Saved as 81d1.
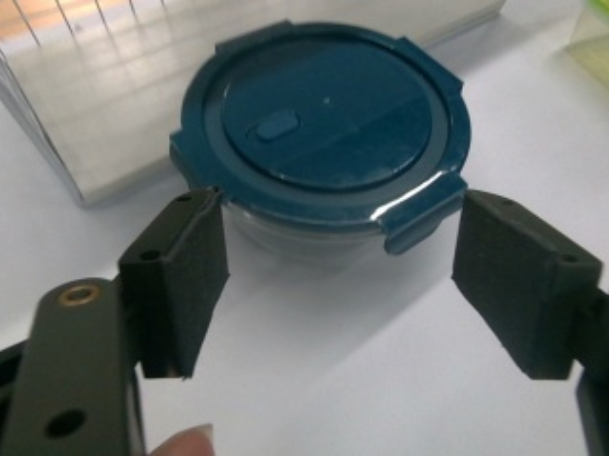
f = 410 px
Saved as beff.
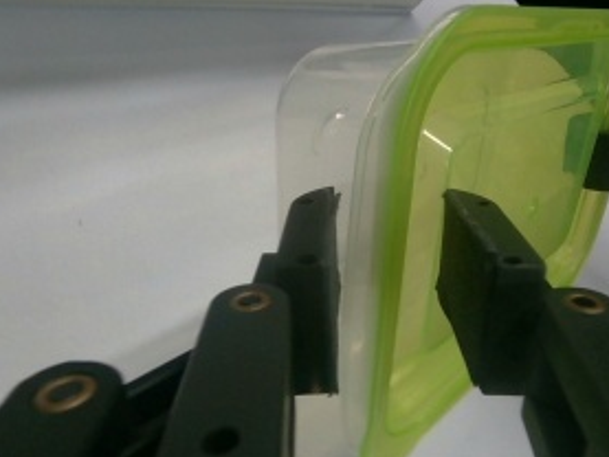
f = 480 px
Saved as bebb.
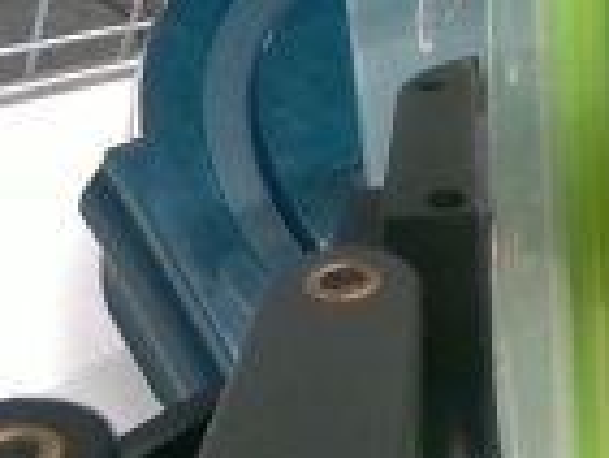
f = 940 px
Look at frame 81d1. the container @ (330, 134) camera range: 20.1cm
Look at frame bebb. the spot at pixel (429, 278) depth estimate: 8.3cm
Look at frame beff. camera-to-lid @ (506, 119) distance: 16.5cm
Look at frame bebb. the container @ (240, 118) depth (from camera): 17.8cm
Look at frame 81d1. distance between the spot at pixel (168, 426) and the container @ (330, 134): 15.7cm
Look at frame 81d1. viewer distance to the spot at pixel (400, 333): 21.8cm
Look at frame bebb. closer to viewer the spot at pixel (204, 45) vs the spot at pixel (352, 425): the spot at pixel (352, 425)
